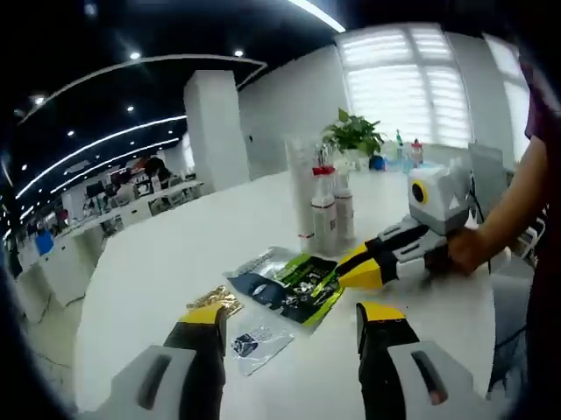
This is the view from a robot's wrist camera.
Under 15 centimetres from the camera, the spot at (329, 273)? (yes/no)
no

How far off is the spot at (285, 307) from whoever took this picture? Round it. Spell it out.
twenty centimetres

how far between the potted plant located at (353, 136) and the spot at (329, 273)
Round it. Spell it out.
ninety-five centimetres

